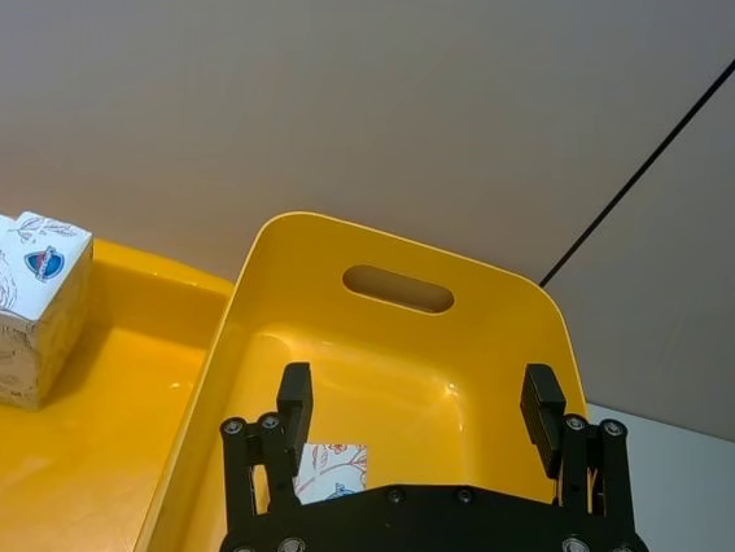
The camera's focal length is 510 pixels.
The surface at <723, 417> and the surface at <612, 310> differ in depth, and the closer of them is the surface at <612, 310>.
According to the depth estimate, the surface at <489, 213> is 0.308 m from the camera.
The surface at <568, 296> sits 0.353 m from the camera.
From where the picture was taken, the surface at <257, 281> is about 0.324 m away.
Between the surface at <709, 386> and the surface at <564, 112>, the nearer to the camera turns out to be the surface at <564, 112>.
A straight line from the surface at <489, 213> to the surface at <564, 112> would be 0.075 m long.
